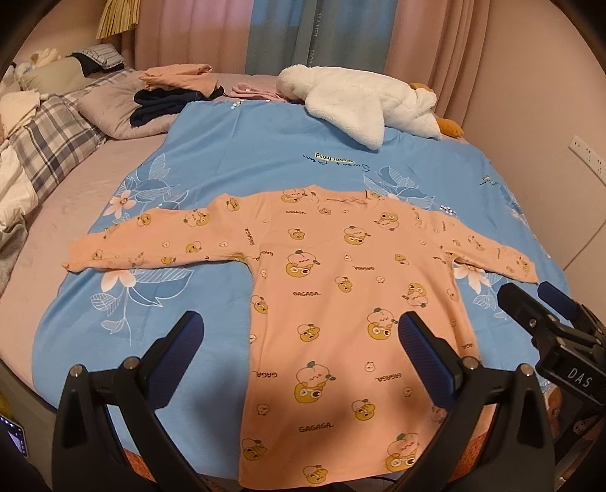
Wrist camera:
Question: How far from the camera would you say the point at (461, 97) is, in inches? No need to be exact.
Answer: Maybe 43 inches.

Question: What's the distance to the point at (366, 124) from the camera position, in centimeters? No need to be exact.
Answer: 57 centimeters from the camera.

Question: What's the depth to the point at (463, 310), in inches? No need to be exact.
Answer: 11 inches from the camera.

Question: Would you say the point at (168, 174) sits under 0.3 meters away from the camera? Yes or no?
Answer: No

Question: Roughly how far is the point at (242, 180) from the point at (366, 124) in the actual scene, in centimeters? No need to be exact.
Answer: Estimated: 39 centimeters.

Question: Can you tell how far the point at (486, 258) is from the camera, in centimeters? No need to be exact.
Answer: It's 38 centimeters away.

